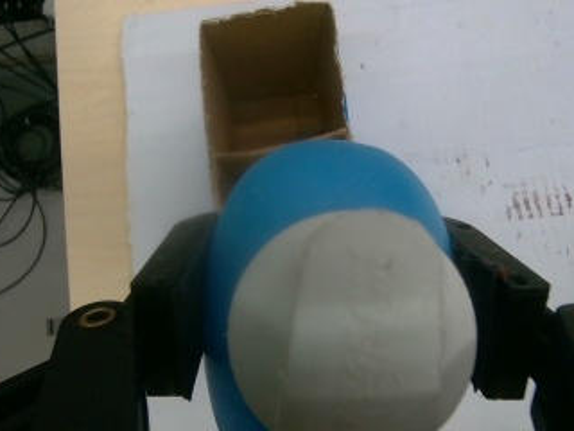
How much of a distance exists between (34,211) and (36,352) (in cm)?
40.6

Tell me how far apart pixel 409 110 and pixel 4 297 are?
1.221 m

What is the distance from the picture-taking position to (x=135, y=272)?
0.445 metres

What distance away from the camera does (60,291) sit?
3.621 feet

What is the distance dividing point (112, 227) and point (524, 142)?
476 millimetres

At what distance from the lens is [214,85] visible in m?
0.316

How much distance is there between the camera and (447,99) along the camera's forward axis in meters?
0.434

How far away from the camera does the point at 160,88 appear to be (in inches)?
17.97

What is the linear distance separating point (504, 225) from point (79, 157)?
0.493 metres

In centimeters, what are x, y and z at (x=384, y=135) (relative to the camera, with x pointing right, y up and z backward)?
(10.8, 8.8, -43.3)

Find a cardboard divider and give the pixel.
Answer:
(237, 164)

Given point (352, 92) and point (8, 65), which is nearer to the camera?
point (352, 92)

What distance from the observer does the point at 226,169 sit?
0.287 metres

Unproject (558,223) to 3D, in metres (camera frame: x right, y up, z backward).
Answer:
(0.293, -0.009, -0.421)

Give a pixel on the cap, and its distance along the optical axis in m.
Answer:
(350, 324), 0.055 m

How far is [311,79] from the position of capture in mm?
395

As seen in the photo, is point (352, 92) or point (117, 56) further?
point (117, 56)

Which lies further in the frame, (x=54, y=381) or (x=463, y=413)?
(x=463, y=413)

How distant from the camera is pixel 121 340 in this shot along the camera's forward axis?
0.203 feet
